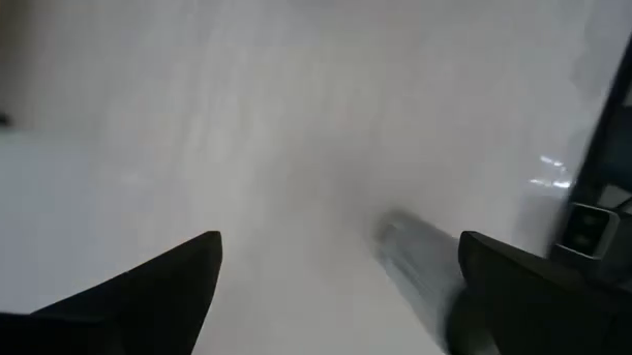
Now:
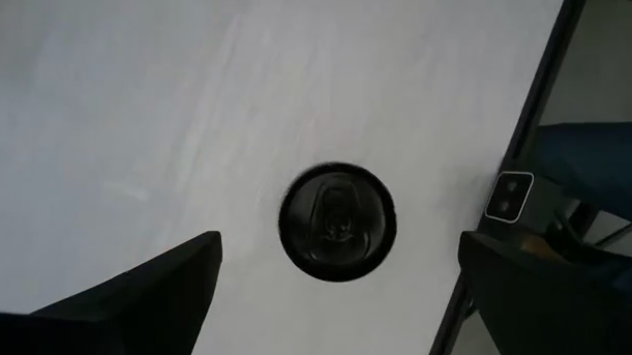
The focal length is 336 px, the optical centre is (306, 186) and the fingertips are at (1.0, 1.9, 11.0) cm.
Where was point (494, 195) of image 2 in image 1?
[569, 226]
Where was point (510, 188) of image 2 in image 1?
[587, 221]
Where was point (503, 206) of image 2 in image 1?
[578, 239]
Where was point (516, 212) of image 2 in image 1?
[593, 248]
